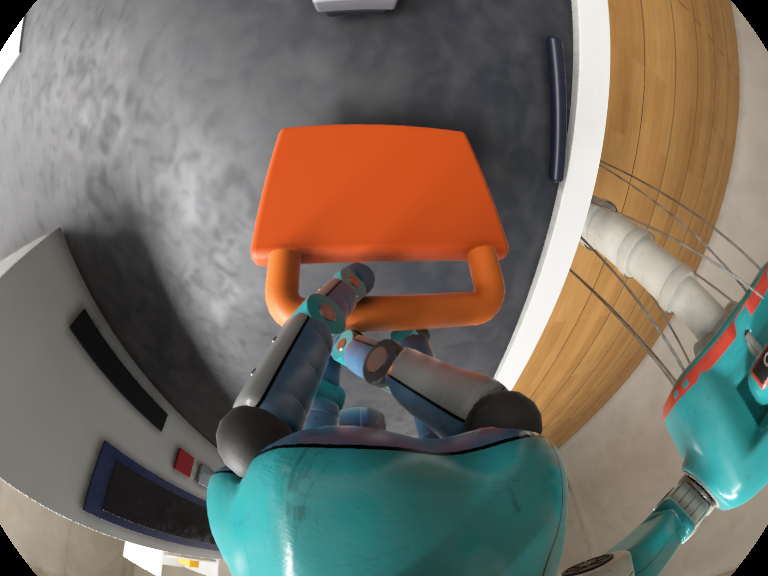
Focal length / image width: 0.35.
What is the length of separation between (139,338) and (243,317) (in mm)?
254

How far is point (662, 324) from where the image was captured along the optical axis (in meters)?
1.956

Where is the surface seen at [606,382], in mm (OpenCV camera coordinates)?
(2791, 1185, 2462)

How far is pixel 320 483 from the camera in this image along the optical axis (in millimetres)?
25

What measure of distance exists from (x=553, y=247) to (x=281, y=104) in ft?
1.078

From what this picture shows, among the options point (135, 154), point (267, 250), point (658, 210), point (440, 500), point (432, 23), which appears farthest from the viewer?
point (658, 210)

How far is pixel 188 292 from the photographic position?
0.293m

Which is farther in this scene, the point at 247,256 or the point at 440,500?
the point at 247,256

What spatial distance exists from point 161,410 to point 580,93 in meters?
0.879

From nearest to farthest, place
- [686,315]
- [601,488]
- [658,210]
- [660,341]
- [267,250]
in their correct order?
[267,250], [686,315], [658,210], [660,341], [601,488]

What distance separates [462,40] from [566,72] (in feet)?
0.386

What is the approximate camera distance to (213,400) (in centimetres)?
44.6

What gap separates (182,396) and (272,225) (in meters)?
0.559

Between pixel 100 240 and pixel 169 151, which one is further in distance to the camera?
pixel 100 240

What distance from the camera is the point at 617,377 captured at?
2.459m

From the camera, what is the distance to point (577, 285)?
1.462m

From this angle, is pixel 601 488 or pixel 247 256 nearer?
pixel 247 256

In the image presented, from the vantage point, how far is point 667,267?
37.7 cm

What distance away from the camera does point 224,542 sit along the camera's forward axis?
0.029 metres

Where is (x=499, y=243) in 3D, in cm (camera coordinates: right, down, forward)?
(6.3, -2.4, 13.8)

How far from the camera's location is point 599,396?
2692 millimetres

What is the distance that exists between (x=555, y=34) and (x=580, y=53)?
0.104ft

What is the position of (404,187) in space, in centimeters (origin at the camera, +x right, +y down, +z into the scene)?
(1.2, -5.7, 14.6)
